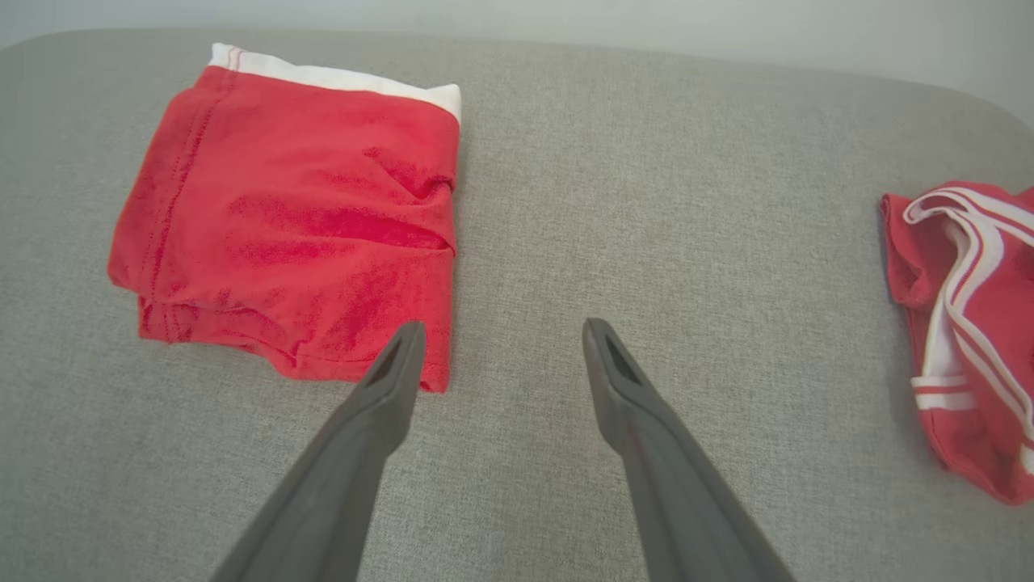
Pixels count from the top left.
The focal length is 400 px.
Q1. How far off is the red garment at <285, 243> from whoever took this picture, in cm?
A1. 17.8 centimetres.

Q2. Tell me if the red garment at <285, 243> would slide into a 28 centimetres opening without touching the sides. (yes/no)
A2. Yes.

